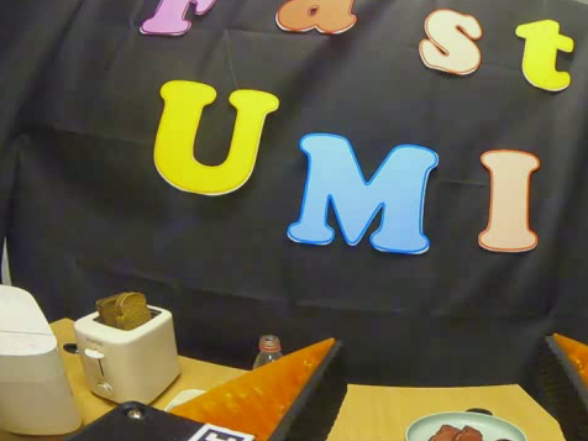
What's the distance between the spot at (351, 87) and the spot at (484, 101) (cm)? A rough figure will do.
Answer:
37 cm
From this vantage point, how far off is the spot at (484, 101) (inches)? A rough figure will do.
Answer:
I'd say 37 in.
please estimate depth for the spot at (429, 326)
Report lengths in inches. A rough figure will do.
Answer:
Roughly 36 in from the viewpoint.
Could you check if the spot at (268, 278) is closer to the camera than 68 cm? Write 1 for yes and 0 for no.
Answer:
0
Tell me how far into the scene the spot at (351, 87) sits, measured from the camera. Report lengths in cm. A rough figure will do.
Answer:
It's about 98 cm away.
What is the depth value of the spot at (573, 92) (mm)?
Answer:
893 mm.
